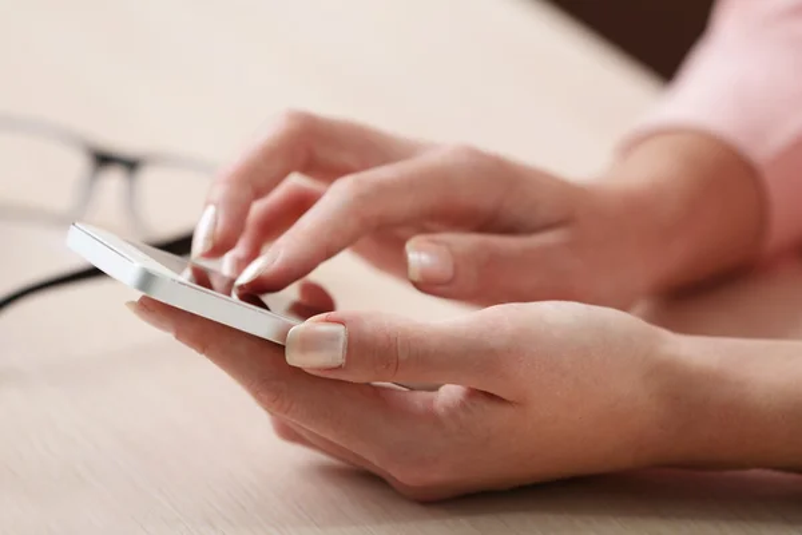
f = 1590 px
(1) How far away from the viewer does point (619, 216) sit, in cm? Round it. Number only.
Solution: 59
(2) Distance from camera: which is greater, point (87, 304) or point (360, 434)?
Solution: point (87, 304)
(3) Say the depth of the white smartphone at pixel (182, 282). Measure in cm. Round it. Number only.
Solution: 41
